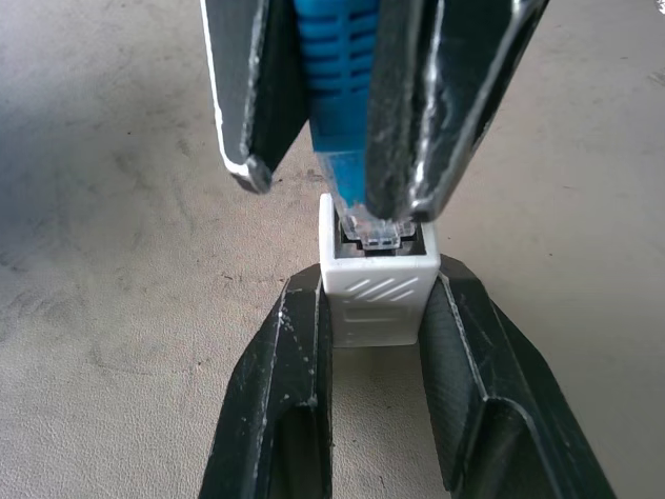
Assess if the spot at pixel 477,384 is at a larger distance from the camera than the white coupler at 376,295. no
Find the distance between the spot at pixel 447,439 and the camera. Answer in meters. Approximately 0.068 meters.
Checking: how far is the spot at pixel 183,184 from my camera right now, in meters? About 0.128 meters.
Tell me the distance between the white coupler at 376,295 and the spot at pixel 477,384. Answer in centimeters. Somewhere around 2.7 centimeters.
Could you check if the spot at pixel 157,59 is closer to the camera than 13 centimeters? no
